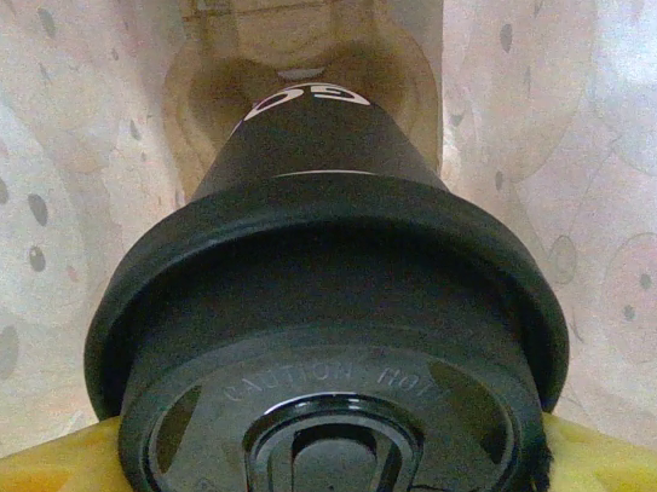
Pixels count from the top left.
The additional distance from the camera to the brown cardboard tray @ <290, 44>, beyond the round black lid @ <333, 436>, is 102 mm.
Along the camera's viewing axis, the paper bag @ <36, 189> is 107 mm out.
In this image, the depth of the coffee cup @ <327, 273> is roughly 65 mm.
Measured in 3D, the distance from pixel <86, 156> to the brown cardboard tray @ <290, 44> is 82 mm.
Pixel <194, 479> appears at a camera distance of 77 mm.
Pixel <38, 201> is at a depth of 107 mm.
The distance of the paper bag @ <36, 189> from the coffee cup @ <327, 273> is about 81 mm.
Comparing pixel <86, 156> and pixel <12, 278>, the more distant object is pixel <86, 156>.
